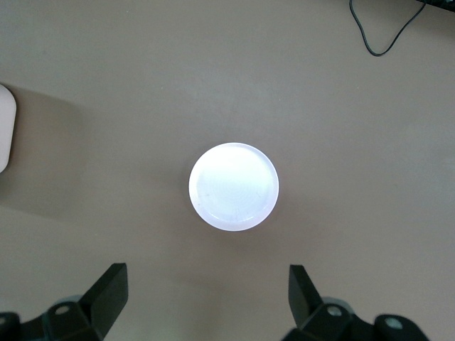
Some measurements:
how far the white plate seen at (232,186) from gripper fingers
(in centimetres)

approx. 41.4 centimetres

